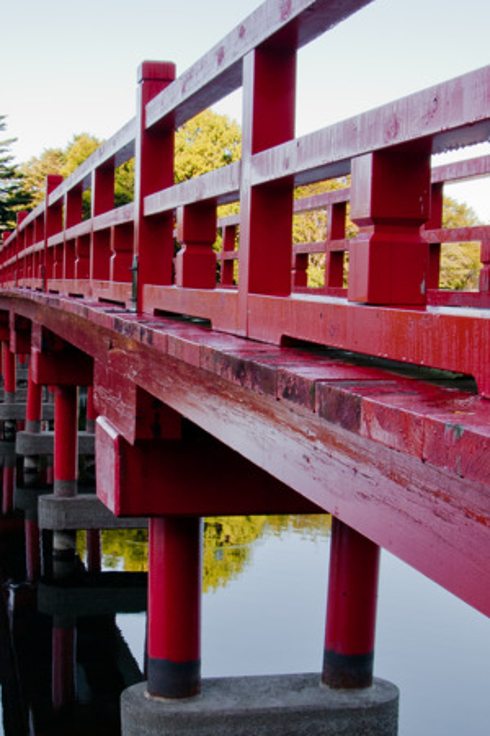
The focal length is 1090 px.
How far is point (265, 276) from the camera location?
155 inches

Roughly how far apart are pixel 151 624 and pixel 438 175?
139 inches

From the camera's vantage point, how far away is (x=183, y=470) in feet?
21.8

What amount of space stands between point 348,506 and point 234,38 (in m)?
2.17

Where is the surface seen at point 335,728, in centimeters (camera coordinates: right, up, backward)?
(61, -242, -727)

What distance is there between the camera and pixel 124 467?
6.50 meters

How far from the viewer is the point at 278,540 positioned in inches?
713

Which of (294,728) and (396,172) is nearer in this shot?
(396,172)

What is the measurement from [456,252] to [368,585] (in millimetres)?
41074

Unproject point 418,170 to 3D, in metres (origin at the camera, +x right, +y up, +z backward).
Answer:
(0.41, 0.47, -2.66)

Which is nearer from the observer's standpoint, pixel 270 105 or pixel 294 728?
pixel 270 105

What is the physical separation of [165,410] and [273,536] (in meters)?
12.4

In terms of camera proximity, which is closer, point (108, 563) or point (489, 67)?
point (489, 67)

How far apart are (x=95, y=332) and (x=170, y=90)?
8.46ft

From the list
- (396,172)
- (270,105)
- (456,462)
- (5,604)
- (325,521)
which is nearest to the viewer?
(456,462)

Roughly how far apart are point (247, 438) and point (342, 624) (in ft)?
13.0

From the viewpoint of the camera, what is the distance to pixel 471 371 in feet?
7.40

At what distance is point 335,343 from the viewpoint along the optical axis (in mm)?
3107

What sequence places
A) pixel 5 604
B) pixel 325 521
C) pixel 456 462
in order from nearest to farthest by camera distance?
pixel 456 462
pixel 5 604
pixel 325 521

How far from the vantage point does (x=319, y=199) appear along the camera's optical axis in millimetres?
9134

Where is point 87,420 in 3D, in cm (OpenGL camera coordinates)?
(-382, -127, -2626)

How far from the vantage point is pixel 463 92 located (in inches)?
88.7

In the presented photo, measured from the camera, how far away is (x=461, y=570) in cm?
209
